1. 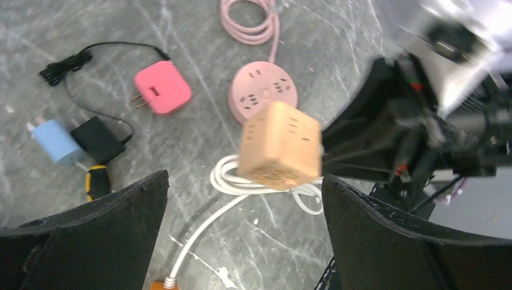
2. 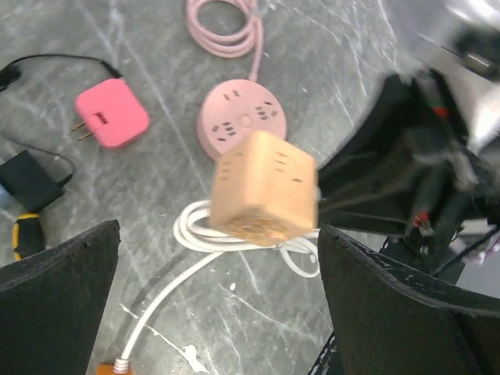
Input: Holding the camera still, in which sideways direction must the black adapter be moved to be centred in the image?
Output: right
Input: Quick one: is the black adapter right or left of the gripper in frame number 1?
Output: left
